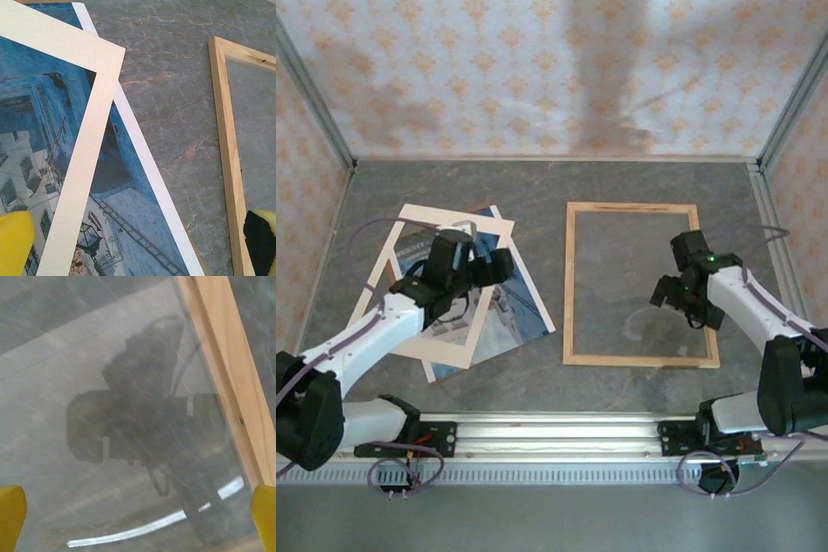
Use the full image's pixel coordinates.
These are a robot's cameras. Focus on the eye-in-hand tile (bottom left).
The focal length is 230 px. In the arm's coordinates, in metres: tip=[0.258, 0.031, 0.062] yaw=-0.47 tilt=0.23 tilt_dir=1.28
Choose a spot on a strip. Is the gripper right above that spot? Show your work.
Strip: pixel (240, 379)
Spot straight below the gripper: (142, 448)
Error right in the image ≈ 0.056 m
Error up in the image ≈ 0.044 m
Image right, in the arm's axes = (cos(yaw), sin(yaw)) = (cos(-0.47), sin(-0.47)) = (0.892, -0.453)
Image up, in the arm's axes = (-sin(yaw), cos(yaw)) = (0.453, 0.892)
Move = error right × image right + error up × image up = 0.056 × (0.892, -0.453) + 0.044 × (0.453, 0.892) = (0.070, 0.014) m
Goal = tip + move = (0.258, 0.031) + (0.070, 0.014) = (0.328, 0.045) m
Length of the move = √(0.070² + 0.014²) = 0.071 m
Lined up (within 0.02 m)? 0.071 ≥ 0.02, so no
